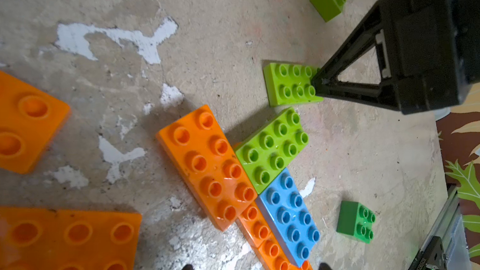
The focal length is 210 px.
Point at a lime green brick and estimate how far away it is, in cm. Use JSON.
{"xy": [266, 152], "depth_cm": 15.1}
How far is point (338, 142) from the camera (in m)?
0.23
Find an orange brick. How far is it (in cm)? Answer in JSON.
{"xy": [26, 252], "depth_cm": 8.3}
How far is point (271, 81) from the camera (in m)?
0.17
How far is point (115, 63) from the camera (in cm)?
11.5
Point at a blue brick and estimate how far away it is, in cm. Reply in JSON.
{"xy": [283, 209], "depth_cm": 15.3}
